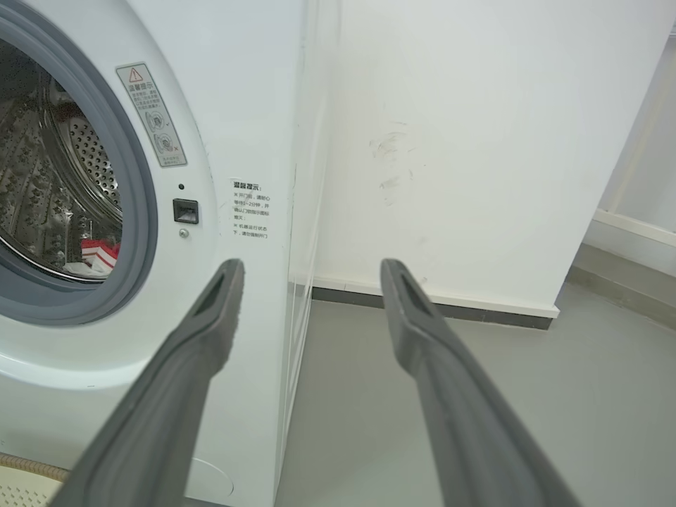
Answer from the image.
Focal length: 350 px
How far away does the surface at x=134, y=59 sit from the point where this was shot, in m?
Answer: roughly 0.244m
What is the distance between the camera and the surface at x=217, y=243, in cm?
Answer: roughly 29.0cm
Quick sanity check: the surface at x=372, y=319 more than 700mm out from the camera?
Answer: yes
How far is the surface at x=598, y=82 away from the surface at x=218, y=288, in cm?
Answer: roughly 95.3cm
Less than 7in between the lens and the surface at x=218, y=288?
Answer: yes
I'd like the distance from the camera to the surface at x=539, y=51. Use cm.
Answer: roughly 73.4cm
